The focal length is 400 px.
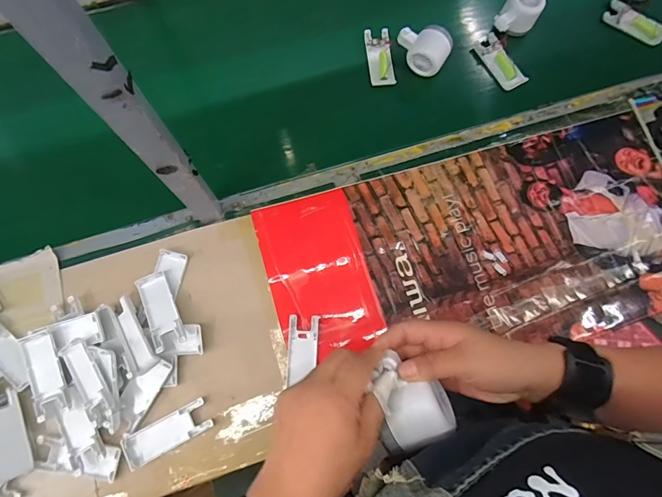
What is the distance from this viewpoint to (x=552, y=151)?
0.625m

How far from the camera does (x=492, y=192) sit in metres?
0.610

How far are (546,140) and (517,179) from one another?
0.085 metres

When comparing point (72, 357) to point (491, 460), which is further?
point (72, 357)

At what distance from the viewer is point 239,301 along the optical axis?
0.553 meters

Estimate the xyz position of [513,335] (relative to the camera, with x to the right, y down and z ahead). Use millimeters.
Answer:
(260, 123, 566)

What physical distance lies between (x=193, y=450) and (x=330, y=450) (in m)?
0.311

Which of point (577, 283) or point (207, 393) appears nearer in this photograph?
point (207, 393)

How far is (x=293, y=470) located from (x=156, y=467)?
319mm

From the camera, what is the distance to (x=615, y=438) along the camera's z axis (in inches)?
8.02

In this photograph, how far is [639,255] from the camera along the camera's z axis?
1.954 ft

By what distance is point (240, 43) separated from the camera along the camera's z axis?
0.799 metres

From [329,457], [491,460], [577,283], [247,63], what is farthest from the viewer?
[247,63]

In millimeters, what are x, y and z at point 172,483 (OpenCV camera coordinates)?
(-197, 292, 495)

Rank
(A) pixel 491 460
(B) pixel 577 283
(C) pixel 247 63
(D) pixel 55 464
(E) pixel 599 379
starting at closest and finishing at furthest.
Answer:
(A) pixel 491 460 < (E) pixel 599 379 < (D) pixel 55 464 < (B) pixel 577 283 < (C) pixel 247 63

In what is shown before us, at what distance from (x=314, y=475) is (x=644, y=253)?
60.1 centimetres

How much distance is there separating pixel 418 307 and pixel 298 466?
0.332m

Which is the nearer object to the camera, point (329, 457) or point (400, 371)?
point (329, 457)

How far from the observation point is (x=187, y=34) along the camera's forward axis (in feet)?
2.502

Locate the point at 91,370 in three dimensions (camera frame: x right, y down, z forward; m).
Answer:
(-0.298, 0.152, 0.495)

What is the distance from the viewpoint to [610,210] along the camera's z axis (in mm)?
616

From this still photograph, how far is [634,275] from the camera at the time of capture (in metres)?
0.593

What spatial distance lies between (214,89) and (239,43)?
107 millimetres
